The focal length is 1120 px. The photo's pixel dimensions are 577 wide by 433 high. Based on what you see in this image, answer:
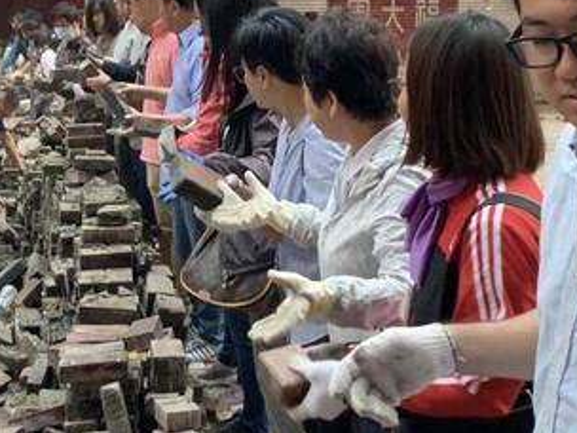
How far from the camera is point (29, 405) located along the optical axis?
14.5ft

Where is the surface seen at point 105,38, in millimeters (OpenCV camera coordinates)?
(-1563, -1513, 9556)

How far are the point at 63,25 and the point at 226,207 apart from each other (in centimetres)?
1035

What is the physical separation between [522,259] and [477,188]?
18 cm

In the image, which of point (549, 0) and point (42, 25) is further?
point (42, 25)

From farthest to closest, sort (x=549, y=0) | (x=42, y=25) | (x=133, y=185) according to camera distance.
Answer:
(x=42, y=25), (x=133, y=185), (x=549, y=0)

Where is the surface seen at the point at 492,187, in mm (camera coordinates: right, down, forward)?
(393, -56, 2171)

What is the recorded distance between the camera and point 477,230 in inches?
83.0

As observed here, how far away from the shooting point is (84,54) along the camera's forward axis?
358 inches

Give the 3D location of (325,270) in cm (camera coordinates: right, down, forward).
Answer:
(9, 14, 287)

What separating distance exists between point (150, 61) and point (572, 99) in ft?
17.4

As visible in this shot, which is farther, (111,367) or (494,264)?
(111,367)

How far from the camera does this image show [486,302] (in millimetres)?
2102

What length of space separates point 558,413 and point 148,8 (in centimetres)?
562

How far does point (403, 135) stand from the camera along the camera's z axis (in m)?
2.78

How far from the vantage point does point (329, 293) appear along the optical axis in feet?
8.17

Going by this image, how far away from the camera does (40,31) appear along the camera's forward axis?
13.5m

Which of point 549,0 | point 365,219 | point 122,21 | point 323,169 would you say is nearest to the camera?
point 549,0

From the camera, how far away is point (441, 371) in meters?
1.91

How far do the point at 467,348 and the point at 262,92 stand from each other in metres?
1.87

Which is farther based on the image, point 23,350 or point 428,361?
point 23,350

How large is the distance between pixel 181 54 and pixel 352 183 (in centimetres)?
309

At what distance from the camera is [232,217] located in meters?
3.38
